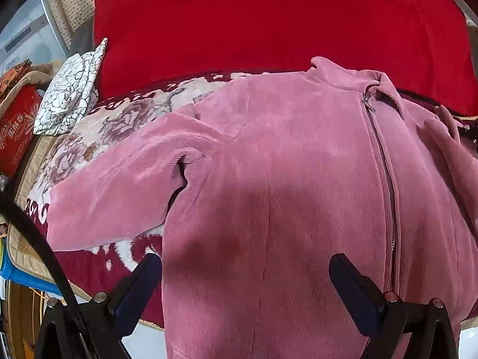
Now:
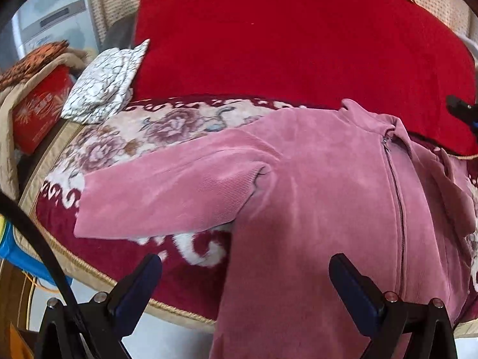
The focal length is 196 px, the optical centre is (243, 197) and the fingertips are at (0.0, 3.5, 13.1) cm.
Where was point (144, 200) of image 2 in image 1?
[90, 207]
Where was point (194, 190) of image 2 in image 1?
[123, 191]
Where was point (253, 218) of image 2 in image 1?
[184, 216]
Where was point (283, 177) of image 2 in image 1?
[222, 161]
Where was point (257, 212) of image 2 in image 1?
[188, 209]
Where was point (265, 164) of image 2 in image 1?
[190, 150]
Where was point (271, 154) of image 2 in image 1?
[207, 135]
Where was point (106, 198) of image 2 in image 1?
[67, 209]
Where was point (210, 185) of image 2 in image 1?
[134, 184]
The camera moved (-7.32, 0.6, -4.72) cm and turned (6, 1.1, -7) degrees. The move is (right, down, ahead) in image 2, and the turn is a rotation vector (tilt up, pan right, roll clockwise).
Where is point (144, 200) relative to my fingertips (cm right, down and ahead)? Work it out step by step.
Match in image 1: (90, 207)
Lens distortion: too large to triangulate
Estimated depth ≈ 24.5 cm
Right of the camera ≈ -13.7 cm
Down from the camera ≈ 0.4 cm
Offset = (right, down, depth) − fingertips = (-13.7, 0.4, 24.5) − (0.0, 3.5, 13.1) = (-13.7, -3.1, 11.4) cm
Between the fingers? no
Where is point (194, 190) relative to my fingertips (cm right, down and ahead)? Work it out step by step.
Match in image 1: (123, 191)
Lens distortion: too large to triangulate
Estimated depth ≈ 22.3 cm
Right of the camera = (x − centre x) × depth / focal length = (194 − 243) × 22.3 / 196 = -5.6 cm
Down from the camera = (y − centre y) × depth / focal length = (190 − 197) × 22.3 / 196 = -0.8 cm
Offset = (right, down, depth) − fingertips = (-5.6, -0.8, 22.3) − (0.0, 3.5, 13.1) = (-5.6, -4.3, 9.2) cm
Between the fingers? no
